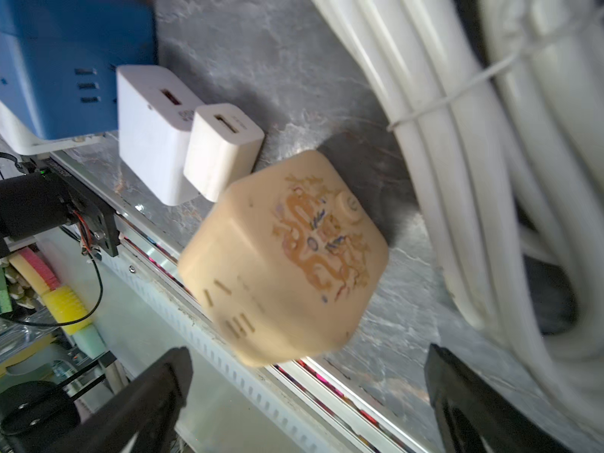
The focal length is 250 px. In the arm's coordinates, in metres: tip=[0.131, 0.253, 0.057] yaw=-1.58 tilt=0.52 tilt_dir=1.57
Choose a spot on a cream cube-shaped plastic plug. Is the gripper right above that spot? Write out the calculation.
Cream cube-shaped plastic plug: at (282, 259)
Where the gripper would land: (351, 287)
Error right in the picture ~ -0.004 m
Error up in the picture ~ 0.048 m
Picture right, in the arm's axes = (cos(yaw), sin(yaw)) = (cos(-1.58), sin(-1.58)) = (-0.009, -1.000)
Picture up, in the arm's axes = (-sin(yaw), cos(yaw)) = (1.000, -0.009)
Move = error right * picture right + error up * picture up = -0.004 * (-0.009, -1.000) + 0.048 * (1.000, -0.009) = (0.048, 0.004) m
New position = tip + move = (0.131, 0.253) + (0.048, 0.004) = (0.179, 0.257) m
Distance to move = sqrt(0.048**2 + 0.004**2) = 0.048 m
Lined up (within 0.02 m)? 0.048 >= 0.02, so no
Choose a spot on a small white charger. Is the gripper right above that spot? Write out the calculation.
Small white charger: at (221, 151)
Where the gripper would land: (351, 287)
Error right in the picture ~ -0.055 m
Error up in the picture ~ 0.065 m
Picture right, in the arm's axes = (cos(yaw), sin(yaw)) = (cos(-1.58), sin(-1.58)) = (-0.009, -1.000)
Picture up, in the arm's axes = (-sin(yaw), cos(yaw)) = (1.000, -0.009)
Move = error right * picture right + error up * picture up = -0.055 * (-0.009, -1.000) + 0.065 * (1.000, -0.009) = (0.065, 0.054) m
New position = tip + move = (0.131, 0.253) + (0.065, 0.054) = (0.196, 0.307) m
Distance to move = sqrt(0.065**2 + 0.054**2) = 0.085 m
Lined up (within 0.02 m)? 0.085 >= 0.02, so no
